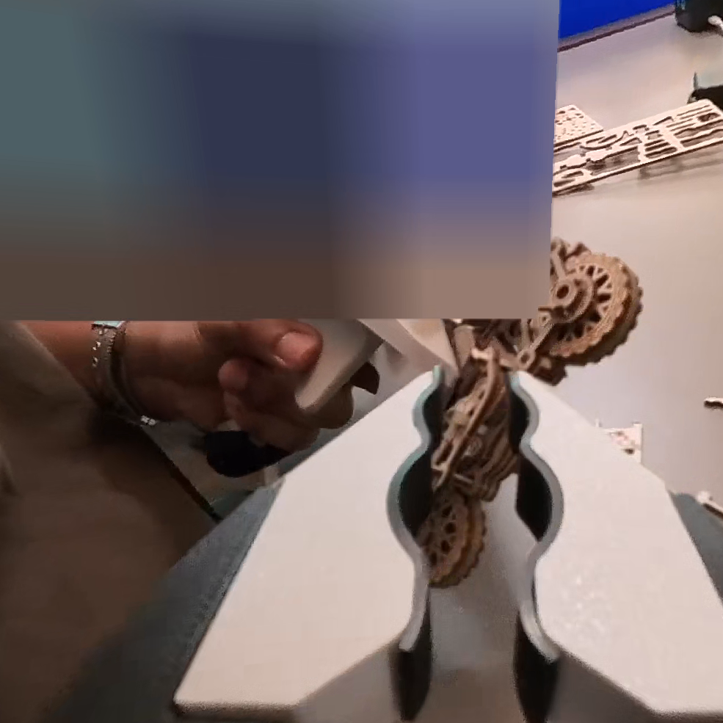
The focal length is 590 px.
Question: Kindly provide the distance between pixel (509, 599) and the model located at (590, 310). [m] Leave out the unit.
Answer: 0.122

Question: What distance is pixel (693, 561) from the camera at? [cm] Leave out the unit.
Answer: 7.1

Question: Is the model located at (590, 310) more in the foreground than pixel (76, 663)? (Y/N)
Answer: Y

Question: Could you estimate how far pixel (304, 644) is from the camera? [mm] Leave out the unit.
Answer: 69

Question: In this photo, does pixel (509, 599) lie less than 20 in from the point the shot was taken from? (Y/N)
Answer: Y

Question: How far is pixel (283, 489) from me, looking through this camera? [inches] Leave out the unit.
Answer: 3.8

